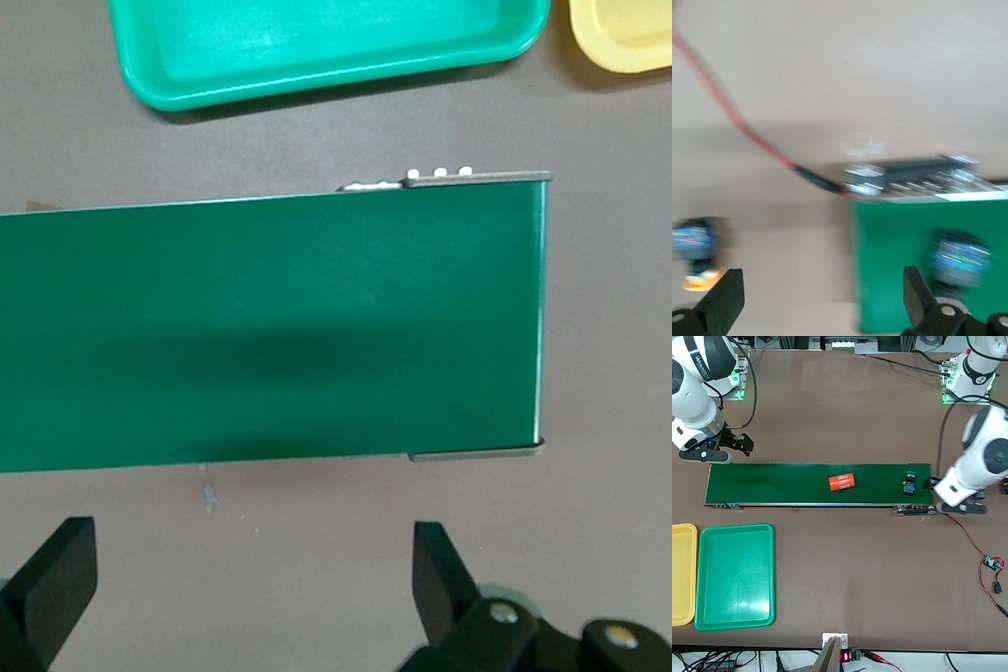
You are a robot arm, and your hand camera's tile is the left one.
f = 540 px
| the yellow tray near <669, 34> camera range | 32.2 cm |
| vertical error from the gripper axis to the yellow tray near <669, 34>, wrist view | Up by 22.2 cm |
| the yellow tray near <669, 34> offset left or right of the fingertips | Right by 23.8 cm |
